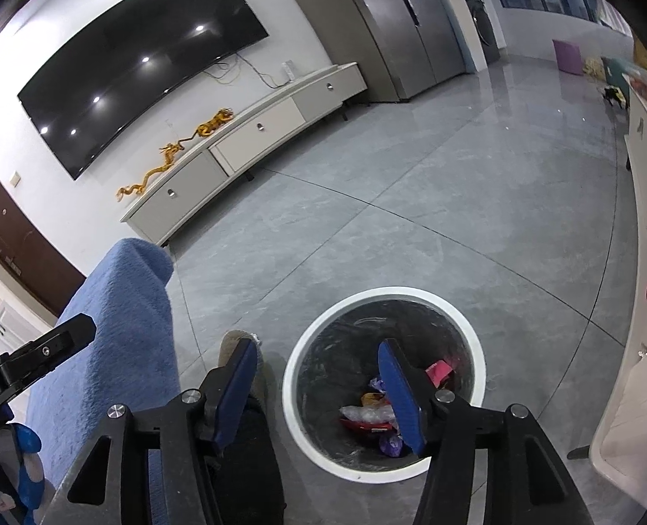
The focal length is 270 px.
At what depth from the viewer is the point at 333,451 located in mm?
260

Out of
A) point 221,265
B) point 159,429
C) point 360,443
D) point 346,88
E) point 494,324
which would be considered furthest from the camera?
point 346,88

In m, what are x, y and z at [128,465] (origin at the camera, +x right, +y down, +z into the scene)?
(-0.053, 0.054, 0.041)

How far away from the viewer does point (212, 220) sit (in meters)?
1.513

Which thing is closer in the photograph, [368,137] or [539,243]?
[539,243]

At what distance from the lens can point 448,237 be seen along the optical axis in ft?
2.344

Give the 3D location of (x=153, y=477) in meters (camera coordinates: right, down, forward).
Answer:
(-0.163, 0.204, 0.152)

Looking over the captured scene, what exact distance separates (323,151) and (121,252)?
51.70 inches

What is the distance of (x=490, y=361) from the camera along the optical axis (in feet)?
1.488

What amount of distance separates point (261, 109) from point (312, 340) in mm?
1506

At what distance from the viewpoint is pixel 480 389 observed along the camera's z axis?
223 millimetres

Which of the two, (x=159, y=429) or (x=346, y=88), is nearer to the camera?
(x=159, y=429)

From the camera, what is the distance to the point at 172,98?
1.264 meters

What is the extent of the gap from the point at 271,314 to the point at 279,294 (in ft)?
0.243

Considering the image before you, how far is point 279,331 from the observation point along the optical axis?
2.455 feet

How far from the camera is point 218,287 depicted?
3.369 ft

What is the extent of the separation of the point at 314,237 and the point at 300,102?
1.082 metres

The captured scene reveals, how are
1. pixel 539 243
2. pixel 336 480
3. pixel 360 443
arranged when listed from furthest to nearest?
pixel 539 243
pixel 336 480
pixel 360 443

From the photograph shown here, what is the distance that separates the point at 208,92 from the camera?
54.26 inches

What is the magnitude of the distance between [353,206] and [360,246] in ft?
0.740

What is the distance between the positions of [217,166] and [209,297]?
828 millimetres

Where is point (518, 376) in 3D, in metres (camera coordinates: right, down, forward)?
(0.403, 0.227, 0.401)

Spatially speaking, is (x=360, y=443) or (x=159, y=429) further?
(x=360, y=443)
